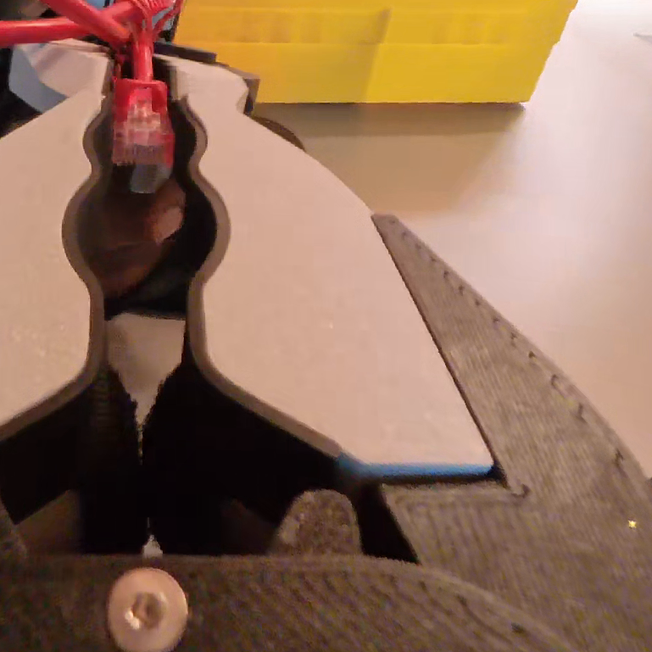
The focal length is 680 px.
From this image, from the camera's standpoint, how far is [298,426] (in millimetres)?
74

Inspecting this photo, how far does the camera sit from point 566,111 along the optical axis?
0.559 meters

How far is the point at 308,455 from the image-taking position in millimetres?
72

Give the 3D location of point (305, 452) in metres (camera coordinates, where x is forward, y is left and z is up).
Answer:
(0.072, 0.003, -0.011)

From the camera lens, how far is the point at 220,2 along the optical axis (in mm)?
416

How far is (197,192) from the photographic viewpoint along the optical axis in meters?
0.097

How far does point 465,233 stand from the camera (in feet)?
1.328

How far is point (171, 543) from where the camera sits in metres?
0.237

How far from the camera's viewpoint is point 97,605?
5.5 cm

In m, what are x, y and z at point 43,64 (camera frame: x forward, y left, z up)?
(0.153, 0.070, 0.064)

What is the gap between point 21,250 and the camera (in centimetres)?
8.2
